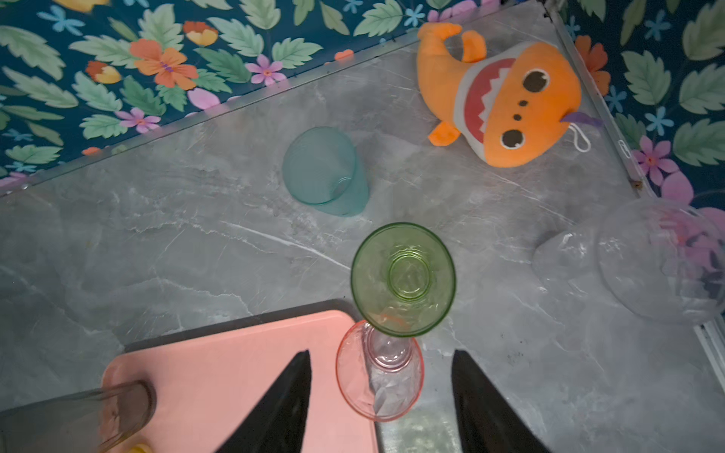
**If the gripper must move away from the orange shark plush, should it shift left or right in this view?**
left

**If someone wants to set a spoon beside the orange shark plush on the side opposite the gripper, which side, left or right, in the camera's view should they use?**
right

